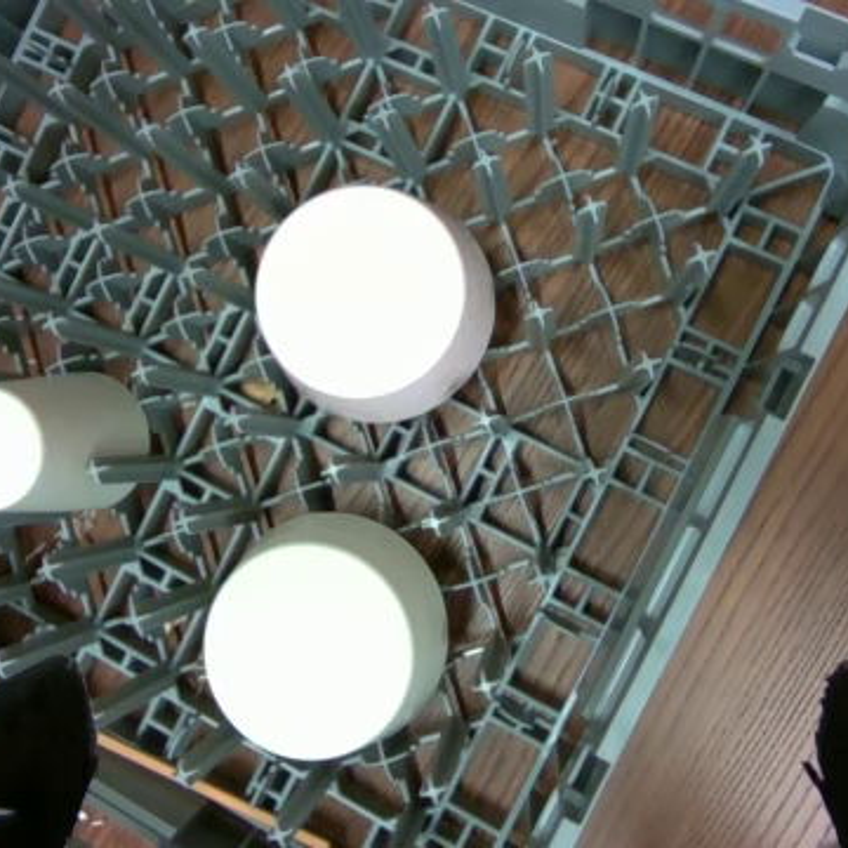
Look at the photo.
the wooden stick relative to the jaws, all three axes please
Report lengths in cm. A rough figure will do. Leave out the unit. Positive means right and down and forward.
(-18, 27, 23)
The grey dish rack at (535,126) — how much sideways and how much up or down to line up in cm? A rough figure will do. Leave out the unit. Positive means right and down.
(4, -5)
Robot self-check: advance 60 cm in gripper direction; still short of the grey dish rack?
no
